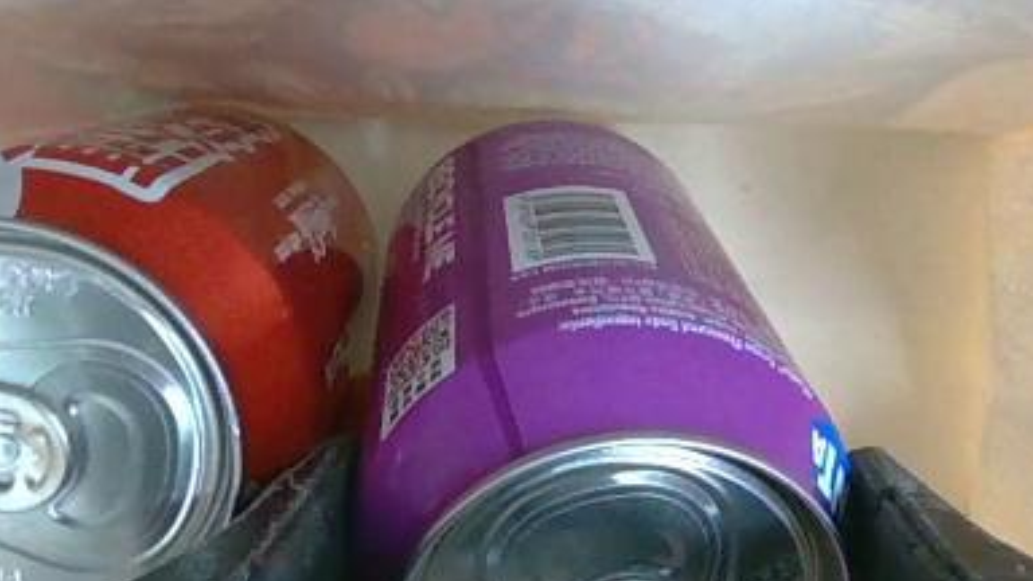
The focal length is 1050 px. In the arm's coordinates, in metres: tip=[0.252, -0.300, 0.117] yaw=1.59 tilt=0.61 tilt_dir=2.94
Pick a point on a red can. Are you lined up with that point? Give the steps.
Red can: pixel (36, 364)
Spot straight below the gripper: (614, 475)
Error right in the image: about -0.067 m
Error up in the image: about 0.026 m
Image right, in the arm's axes = (cos(yaw), sin(yaw)) = (cos(1.59), sin(1.59)) = (-0.019, 1.000)
Image up, in the arm's axes = (-sin(yaw), cos(yaw)) = (-1.000, -0.019)
Move = error right * image right + error up * image up = -0.067 * (-0.019, 1.000) + 0.026 * (-1.000, -0.019) = (-0.025, -0.067) m
Target = tip + move = (0.252, -0.300) + (-0.025, -0.067) = (0.227, -0.367) m
Distance to move = sqrt((-0.025)^2 + (-0.067)^2) = 0.072 m
Lined up (within 0.02 m)? 0.072 >= 0.02, so no
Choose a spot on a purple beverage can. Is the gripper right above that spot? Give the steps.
Purple beverage can: pixel (603, 461)
Spot straight below the gripper: (614, 475)
Error right in the image: about -0.006 m
Error up in the image: about 0.019 m
Image right, in the arm's axes = (cos(yaw), sin(yaw)) = (cos(1.59), sin(1.59)) = (-0.019, 1.000)
Image up, in the arm's axes = (-sin(yaw), cos(yaw)) = (-1.000, -0.019)
Move = error right * image right + error up * image up = -0.006 * (-0.019, 1.000) + 0.019 * (-1.000, -0.019) = (-0.019, -0.006) m
Target = tip + move = (0.252, -0.300) + (-0.019, -0.006) = (0.233, -0.306) m
Distance to move = sqrt((-0.019)^2 + (-0.006)^2) = 0.01992 m
Lined up (within 0.02 m)? 0.01992 < 0.02, so yes
